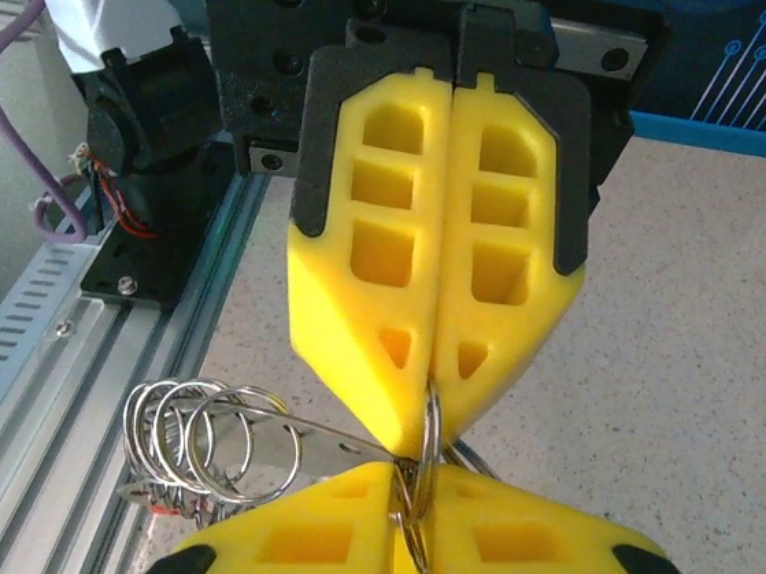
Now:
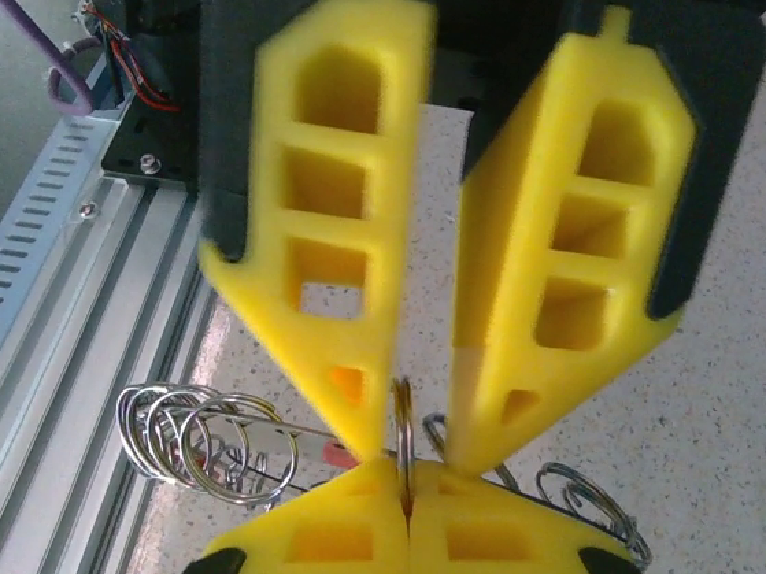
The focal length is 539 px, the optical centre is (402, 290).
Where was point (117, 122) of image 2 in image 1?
[97, 247]
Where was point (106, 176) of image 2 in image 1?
[83, 296]
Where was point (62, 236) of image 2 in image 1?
[36, 352]
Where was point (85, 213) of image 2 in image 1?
[61, 331]
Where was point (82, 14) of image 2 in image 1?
[78, 157]
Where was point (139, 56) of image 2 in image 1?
[125, 191]
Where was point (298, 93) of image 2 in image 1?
moved
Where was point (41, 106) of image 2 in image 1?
[25, 232]
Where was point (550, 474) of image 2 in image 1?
hidden
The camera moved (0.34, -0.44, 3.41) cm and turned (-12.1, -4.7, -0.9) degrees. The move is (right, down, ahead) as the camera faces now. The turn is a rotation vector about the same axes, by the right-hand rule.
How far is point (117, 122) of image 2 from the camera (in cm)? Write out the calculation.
In image 1: (97, 247)
Lens distortion: small
Without the rotation = (97, 247) rotated by (12.1, 4.7, 0.9) degrees = (144, 129)
Shift in x = 144 − 117 = 27 px
Pixels from centre = 144 − 402 = -258 px
Depth = (focal length × move right − pixels from centre × move ahead) / shift = (539 × 0.34 − (-258) × 3.41) / 27 = (183.26 − (-879.78)) / 27 = 1063.04 / 27 = 39.4 cm
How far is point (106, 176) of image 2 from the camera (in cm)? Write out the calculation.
In image 1: (83, 296)
Lens distortion: small
Without the rotation = (83, 296) rotated by (12.1, 4.7, 0.9) degrees = (135, 178)
Shift in x = 135 − 106 = 29 px
Pixels from centre = 135 − 402 = -267 px
Depth = (focal length × move right − pixels from centre × move ahead) / shift = (539 × 0.34 − (-267) × 3.41) / 29 = (183.26 − (-910.47)) / 29 = 1093.73 / 29 = 37.7 cm
